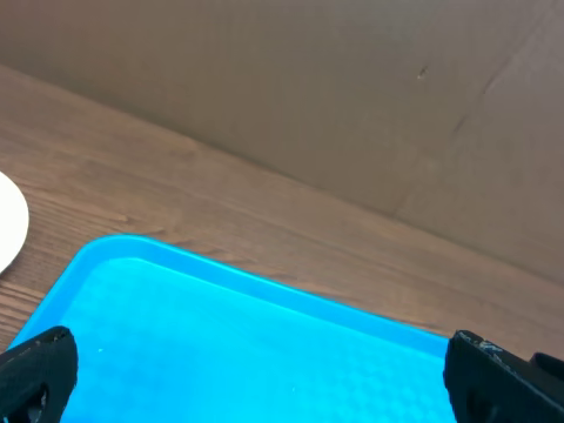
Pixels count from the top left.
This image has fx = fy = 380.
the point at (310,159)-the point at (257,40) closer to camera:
The point at (257,40).
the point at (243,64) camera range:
0.53 meters.
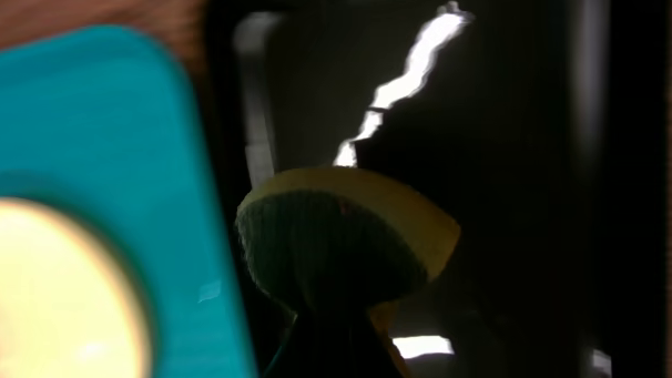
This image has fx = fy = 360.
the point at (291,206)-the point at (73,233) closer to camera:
The point at (291,206).
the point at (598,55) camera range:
0.16 meters.
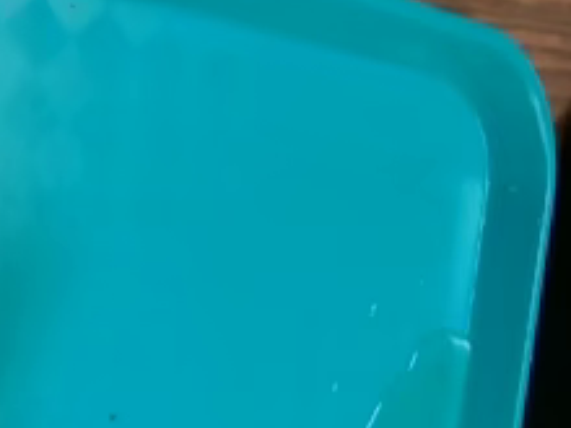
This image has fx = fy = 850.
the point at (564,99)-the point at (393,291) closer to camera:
The point at (393,291).
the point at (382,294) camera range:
0.27 meters.
